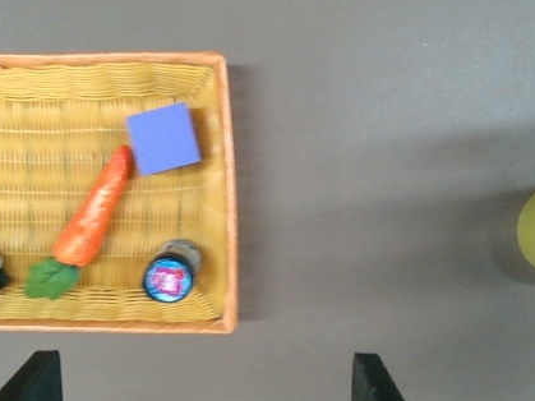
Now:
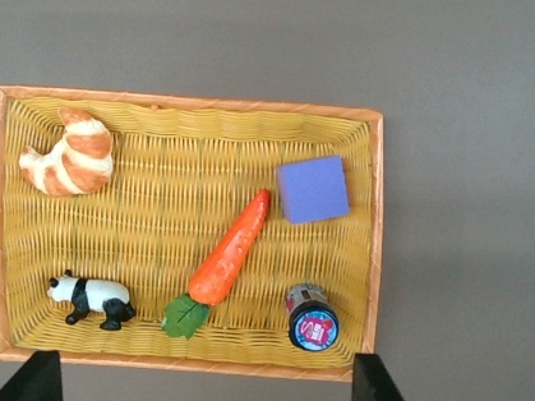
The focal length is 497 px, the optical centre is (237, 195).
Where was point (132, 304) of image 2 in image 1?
[5, 271]
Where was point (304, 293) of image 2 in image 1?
[169, 247]
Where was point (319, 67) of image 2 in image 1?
[175, 18]
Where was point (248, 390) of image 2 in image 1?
[132, 352]
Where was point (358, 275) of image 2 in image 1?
[219, 225]
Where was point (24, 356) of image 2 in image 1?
out of view
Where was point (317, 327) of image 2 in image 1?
[169, 277]
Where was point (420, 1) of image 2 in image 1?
out of view
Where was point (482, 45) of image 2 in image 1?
out of view
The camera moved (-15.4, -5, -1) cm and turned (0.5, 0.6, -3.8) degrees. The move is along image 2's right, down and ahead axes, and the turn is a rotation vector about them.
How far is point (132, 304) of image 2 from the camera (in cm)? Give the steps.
Same point in image 1: (5, 271)
Lens distortion: small
Without the rotation = (5, 271) rotated by (-0.5, -0.6, 3.8) degrees = (-6, 260)
Parallax in x = -6 − 132 = -138 px
Pixels from centre = -6 − 237 = -243 px
Depth = (focal length × move right − pixels from centre × move ahead) ÷ parallax = (497 × (-15.4) − (-243) × (-1)) ÷ (-138) = (-7653.8 − 243) ÷ (-138) = -7896.8 ÷ (-138) = 57.2 cm
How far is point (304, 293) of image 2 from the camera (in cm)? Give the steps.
Same point in image 1: (169, 247)
Lens distortion: small
Without the rotation = (169, 247) rotated by (-0.5, -0.6, 3.8) degrees = (160, 247)
Parallax in x = 160 − 304 = -144 px
Pixels from centre = 160 − 237 = -77 px
Depth = (focal length × move right − pixels from centre × move ahead) ÷ parallax = (497 × (-15.4) − (-77) × (-1)) ÷ (-144) = (-7653.8 − 77) ÷ (-144) = -7730.8 ÷ (-144) = 53.7 cm
